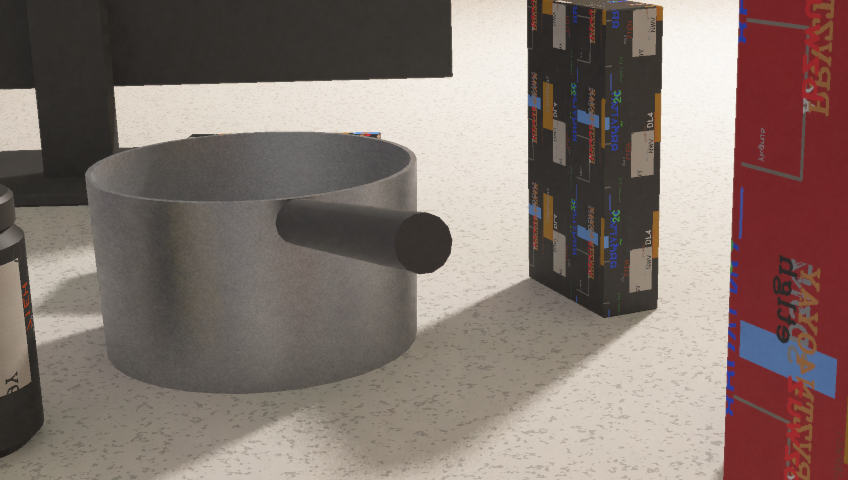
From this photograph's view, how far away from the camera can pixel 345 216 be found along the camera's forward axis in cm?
54.8

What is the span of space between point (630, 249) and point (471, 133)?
52.8 cm

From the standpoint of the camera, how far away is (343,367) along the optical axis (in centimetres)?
67.8

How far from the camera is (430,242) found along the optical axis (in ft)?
1.606

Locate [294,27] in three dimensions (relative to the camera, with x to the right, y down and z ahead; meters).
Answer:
(-0.101, -0.166, 1.083)

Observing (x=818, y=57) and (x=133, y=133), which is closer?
(x=818, y=57)

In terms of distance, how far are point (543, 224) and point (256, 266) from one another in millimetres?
219

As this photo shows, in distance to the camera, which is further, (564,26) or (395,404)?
(564,26)

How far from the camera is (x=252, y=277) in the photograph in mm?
649

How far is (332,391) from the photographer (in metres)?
0.666

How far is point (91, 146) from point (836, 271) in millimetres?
831

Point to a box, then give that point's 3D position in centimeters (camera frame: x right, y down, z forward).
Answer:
(595,151), at (9.2, -4.7, 74.2)

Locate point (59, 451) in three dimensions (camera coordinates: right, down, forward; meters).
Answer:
(-0.159, 0.092, 0.606)

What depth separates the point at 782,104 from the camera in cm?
34.5

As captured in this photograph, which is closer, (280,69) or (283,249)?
(283,249)

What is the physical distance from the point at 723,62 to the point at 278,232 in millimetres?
1101

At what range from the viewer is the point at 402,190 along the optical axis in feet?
2.263

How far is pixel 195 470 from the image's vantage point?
1.915 ft
